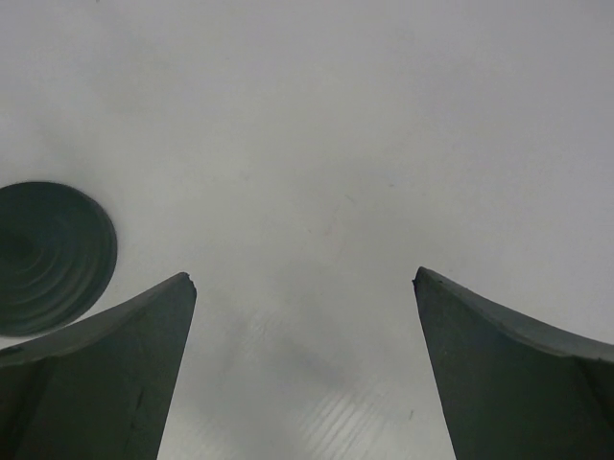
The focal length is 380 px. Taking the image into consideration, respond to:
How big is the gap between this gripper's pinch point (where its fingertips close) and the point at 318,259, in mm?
134

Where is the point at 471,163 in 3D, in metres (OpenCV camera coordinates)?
(0.140, -0.061, 0.319)

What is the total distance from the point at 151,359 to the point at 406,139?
0.275m

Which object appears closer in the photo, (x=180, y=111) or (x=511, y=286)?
(x=511, y=286)

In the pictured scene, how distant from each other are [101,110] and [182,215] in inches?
4.58

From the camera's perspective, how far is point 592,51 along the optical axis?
368mm

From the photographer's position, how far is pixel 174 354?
0.127 m

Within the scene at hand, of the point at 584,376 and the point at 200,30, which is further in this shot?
the point at 200,30

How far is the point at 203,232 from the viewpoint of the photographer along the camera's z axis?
11.09 inches

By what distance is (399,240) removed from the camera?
293mm

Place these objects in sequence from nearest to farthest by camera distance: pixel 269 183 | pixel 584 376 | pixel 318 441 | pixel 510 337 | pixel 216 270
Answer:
pixel 584 376 → pixel 510 337 → pixel 318 441 → pixel 216 270 → pixel 269 183

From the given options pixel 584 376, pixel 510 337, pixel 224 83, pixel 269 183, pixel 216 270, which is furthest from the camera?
pixel 224 83

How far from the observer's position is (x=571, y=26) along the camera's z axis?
1.231 ft

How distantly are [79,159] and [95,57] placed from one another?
98mm

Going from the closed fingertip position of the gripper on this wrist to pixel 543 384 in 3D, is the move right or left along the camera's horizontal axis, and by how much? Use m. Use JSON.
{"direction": "right", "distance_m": 0.045}

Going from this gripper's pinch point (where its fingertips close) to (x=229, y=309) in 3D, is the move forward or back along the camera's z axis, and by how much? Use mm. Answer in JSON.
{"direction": "forward", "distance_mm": 117}

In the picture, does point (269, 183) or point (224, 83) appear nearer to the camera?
point (269, 183)

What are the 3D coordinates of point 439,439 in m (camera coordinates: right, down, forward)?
(0.090, 0.139, 0.252)

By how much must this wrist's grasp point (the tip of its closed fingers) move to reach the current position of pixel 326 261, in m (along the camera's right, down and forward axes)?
(0.015, 0.002, 0.133)

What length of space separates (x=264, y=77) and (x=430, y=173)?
6.55 inches

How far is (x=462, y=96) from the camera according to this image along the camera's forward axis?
1.112 feet

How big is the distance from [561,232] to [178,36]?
0.371 metres

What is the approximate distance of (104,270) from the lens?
26.1 cm

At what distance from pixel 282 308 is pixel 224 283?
46 mm

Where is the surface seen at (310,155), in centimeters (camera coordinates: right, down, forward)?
(0.2, -6.5, 30.8)

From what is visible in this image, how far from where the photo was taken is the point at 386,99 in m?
0.331

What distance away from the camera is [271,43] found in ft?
1.111
